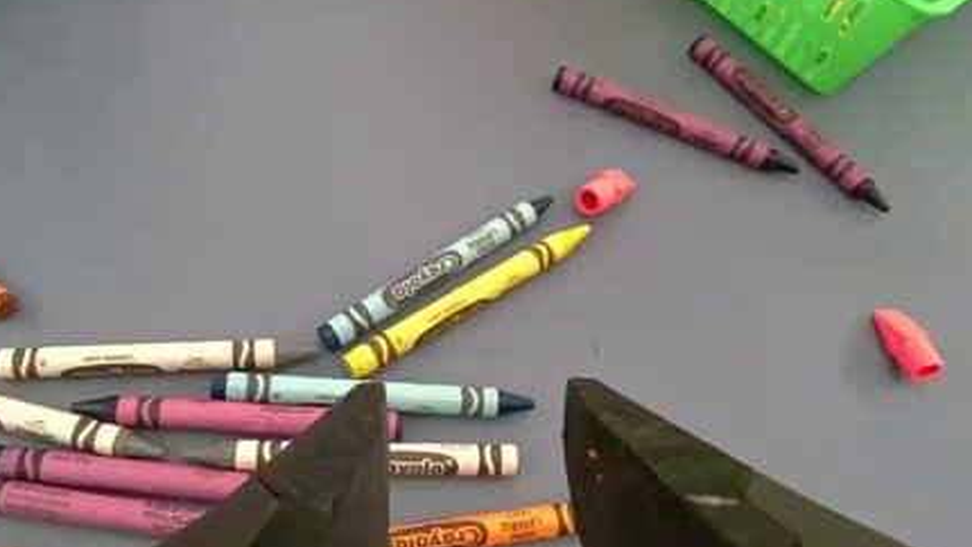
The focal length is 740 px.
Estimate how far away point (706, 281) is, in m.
0.240
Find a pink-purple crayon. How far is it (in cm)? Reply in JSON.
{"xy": [80, 471], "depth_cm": 19.1}
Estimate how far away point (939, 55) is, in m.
0.294
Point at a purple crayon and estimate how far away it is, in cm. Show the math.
Pixel: (733, 75)
Endpoints: (697, 44), (887, 211)
Span in pixels = √((887 - 697)² + (211 - 44)²) = 253 px
Physical span ≈ 9.0 cm
Distance from the camera = focal length · physical span / span in pixels = 740 · 9.0 / 253 = 26.3 cm
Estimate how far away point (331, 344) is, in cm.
21.5
